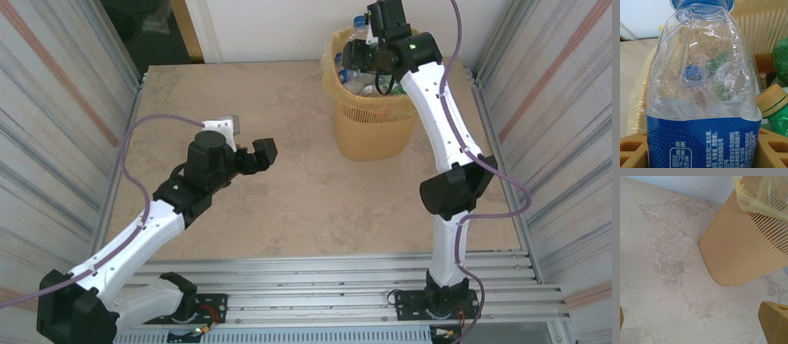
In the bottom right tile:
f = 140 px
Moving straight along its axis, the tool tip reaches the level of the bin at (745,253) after 0.211m.
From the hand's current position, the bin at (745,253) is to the right.
